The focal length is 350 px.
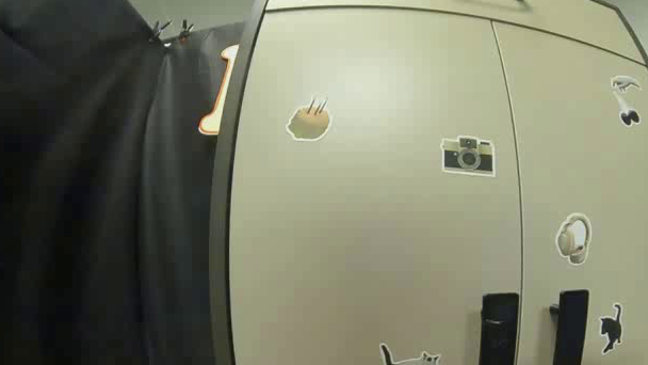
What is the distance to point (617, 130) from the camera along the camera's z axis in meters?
0.264

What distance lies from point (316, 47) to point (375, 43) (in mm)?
59

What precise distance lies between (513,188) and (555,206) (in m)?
0.046

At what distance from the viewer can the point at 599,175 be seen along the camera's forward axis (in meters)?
0.255

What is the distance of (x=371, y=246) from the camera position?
10.47 inches

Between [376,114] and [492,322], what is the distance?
218mm

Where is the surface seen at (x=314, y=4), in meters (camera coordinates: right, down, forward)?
(-0.020, -0.236, 0.347)

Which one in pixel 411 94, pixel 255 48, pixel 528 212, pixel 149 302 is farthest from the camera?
pixel 149 302

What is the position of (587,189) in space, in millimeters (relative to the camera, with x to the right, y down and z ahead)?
(245, -6, 253)

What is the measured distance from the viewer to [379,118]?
0.294 m

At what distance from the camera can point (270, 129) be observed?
30.4 cm

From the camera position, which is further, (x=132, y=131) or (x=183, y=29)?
(x=183, y=29)

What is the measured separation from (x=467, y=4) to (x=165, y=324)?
0.904 metres

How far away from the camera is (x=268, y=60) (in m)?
0.327

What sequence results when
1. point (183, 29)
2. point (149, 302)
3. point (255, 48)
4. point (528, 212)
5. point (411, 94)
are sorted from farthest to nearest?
1. point (183, 29)
2. point (149, 302)
3. point (255, 48)
4. point (411, 94)
5. point (528, 212)

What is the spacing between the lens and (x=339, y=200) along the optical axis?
0.279 metres

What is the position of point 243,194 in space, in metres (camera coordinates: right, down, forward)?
(-0.070, 0.010, 0.290)

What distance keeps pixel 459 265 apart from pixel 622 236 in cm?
18.3

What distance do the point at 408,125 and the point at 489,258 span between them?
148 mm

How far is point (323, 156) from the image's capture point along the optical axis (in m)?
0.291

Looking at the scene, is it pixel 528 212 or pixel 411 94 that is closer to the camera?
pixel 528 212

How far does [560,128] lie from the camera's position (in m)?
0.272
